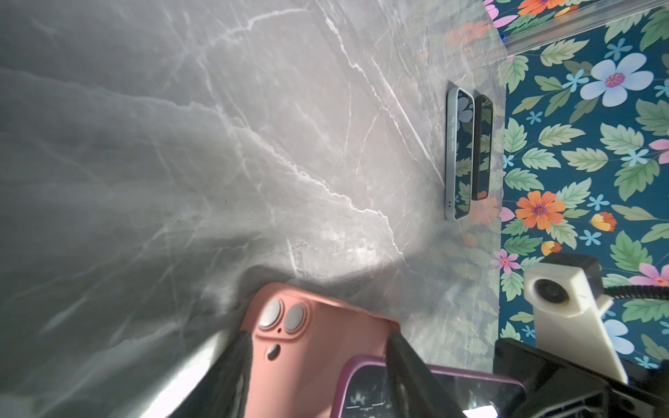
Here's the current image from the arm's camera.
The salmon-pink phone case near <340, 331>: still ahead of the fingertips after they advance 0.098 metres in the direction they face?
Answer: No.
What left/right and up/down correction puts the purple case near <363, 360> dead ahead of the jaws?
Answer: Right: 0.02 metres; down: 0.02 metres.
The salmon-pink phone case near <340, 331>, relative to the gripper: left side or right side?
Answer: Right.
